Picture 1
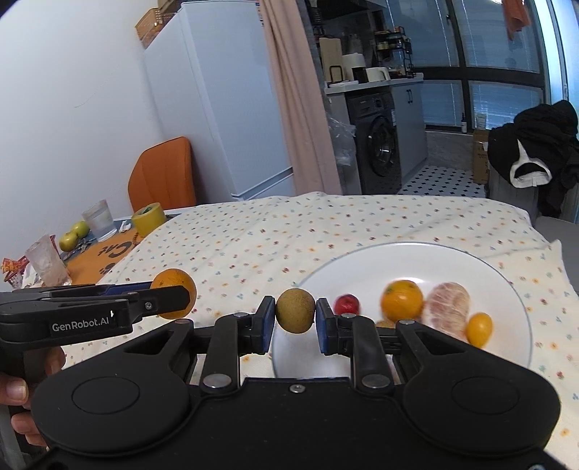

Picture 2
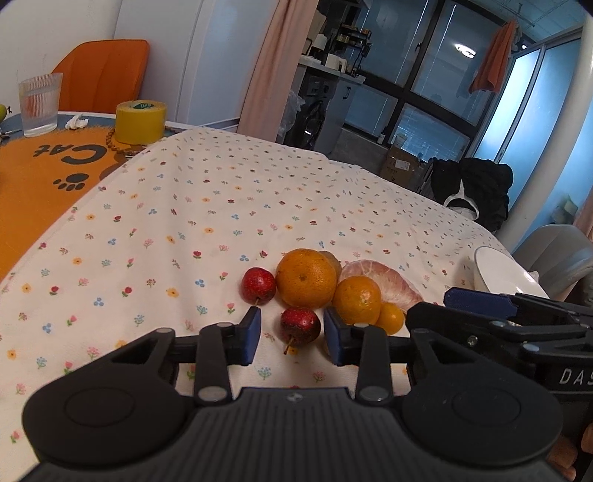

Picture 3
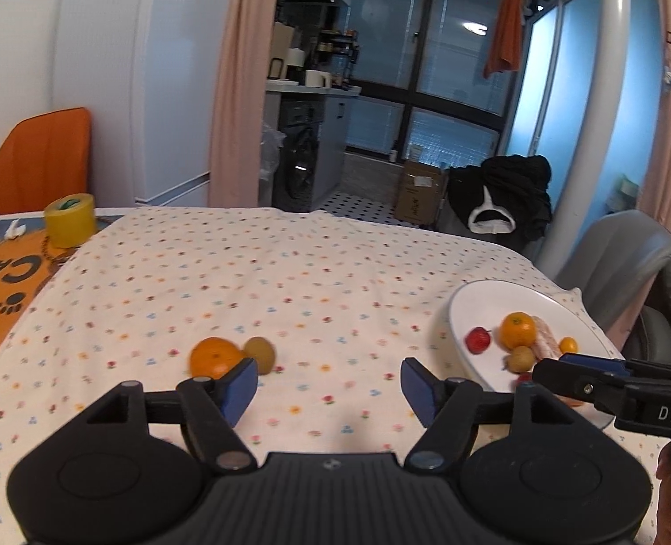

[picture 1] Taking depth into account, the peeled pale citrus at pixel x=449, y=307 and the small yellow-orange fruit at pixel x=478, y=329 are 3.4 centimeters apart.
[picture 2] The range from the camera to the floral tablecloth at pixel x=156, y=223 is 19.3 centimeters.
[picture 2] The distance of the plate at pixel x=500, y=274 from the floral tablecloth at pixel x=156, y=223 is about 42.7 centimeters.
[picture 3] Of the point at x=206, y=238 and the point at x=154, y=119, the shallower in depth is the point at x=206, y=238.
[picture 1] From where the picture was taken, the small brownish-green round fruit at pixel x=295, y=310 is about 12.7 centimeters away.
